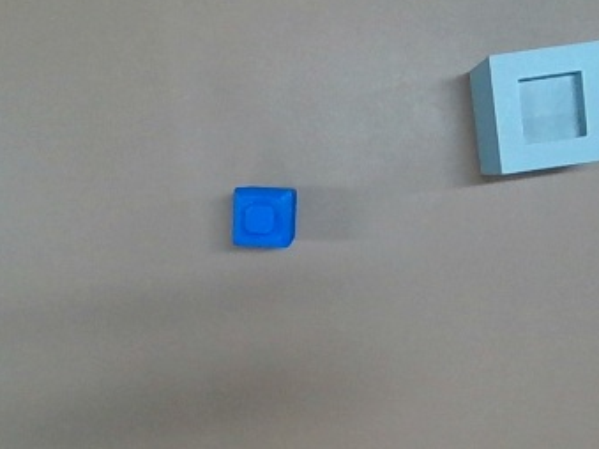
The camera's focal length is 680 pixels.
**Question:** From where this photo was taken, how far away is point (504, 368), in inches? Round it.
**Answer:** 24 inches

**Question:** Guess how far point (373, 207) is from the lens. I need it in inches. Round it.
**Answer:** 24 inches

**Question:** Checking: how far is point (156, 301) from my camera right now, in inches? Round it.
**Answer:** 25 inches

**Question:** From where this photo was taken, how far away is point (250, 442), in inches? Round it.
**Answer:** 25 inches

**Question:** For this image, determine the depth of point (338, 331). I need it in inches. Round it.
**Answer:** 24 inches

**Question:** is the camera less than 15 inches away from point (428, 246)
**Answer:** No

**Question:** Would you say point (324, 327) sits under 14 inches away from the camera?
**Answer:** No

